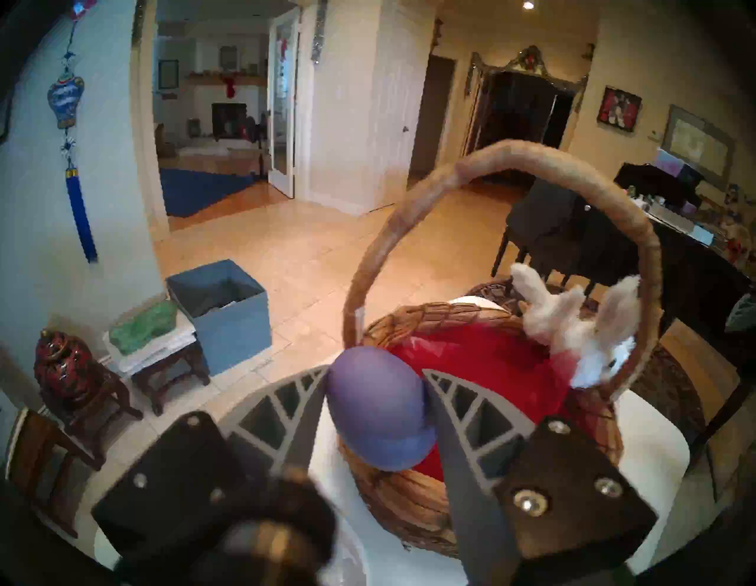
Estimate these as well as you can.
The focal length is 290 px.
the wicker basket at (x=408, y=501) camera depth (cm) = 14.5
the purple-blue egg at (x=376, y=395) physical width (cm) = 3.9
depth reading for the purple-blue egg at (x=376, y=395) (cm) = 11.0
